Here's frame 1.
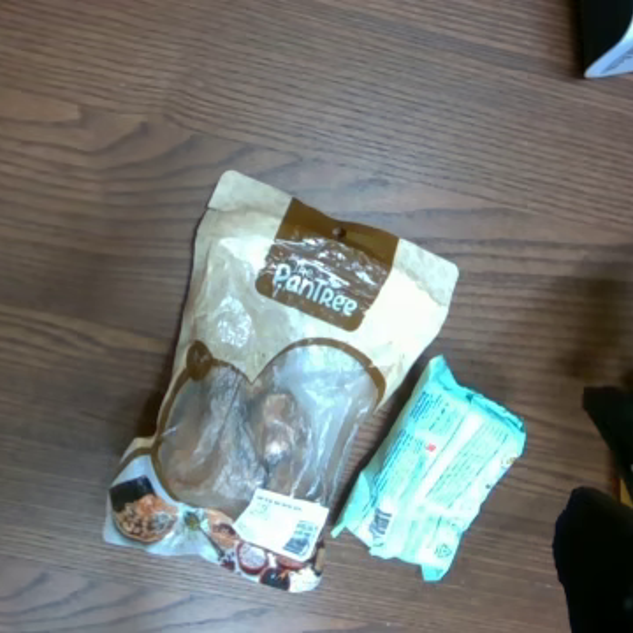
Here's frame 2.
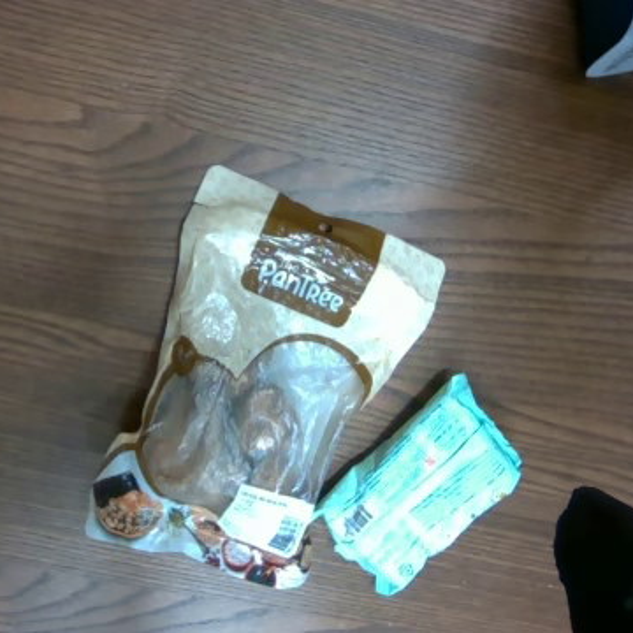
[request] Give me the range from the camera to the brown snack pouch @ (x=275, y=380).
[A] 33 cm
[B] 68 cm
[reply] [A] 33 cm
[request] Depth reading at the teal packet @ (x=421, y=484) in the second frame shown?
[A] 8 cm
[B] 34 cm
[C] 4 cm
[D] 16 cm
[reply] [B] 34 cm
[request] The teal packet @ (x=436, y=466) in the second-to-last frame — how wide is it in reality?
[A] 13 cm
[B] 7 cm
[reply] [B] 7 cm
